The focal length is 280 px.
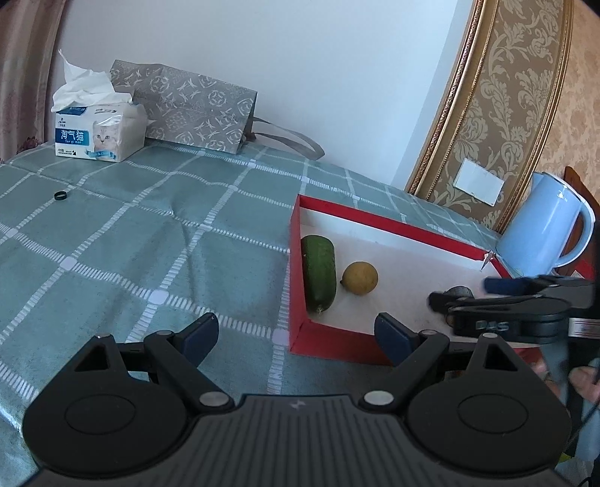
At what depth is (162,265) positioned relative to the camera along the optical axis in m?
0.205

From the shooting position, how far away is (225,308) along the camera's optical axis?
0.192 metres

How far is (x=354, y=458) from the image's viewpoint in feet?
0.136

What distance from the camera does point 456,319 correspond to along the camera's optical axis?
6.88 inches

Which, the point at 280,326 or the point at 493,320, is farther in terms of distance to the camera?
the point at 280,326

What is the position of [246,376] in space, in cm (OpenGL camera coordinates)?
(-3.0, -7.6, -15.4)

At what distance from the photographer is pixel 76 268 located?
0.168 m

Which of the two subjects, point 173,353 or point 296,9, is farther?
point 296,9

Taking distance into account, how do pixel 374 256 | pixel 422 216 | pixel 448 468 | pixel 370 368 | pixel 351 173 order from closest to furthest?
pixel 448 468
pixel 370 368
pixel 374 256
pixel 422 216
pixel 351 173

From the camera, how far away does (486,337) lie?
3.27 inches

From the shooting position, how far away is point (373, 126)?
2.324ft

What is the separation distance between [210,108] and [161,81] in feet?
0.354

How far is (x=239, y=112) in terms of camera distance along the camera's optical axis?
16.88 inches

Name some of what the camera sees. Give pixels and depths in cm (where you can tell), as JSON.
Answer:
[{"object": "tissue pack", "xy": [99, 131], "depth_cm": 29.1}, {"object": "yellow lemon", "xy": [360, 278], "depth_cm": 23.6}, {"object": "light blue kettle", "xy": [544, 225]}, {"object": "green cucumber", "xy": [320, 274], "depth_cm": 20.7}, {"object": "small black ring", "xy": [60, 196]}, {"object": "grey patterned bag", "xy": [188, 109], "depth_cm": 41.3}]

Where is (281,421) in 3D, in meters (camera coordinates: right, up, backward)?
(-0.003, -0.038, -0.053)

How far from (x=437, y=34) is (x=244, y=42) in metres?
0.543

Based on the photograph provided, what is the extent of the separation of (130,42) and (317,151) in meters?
0.685

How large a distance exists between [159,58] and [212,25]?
0.590 feet
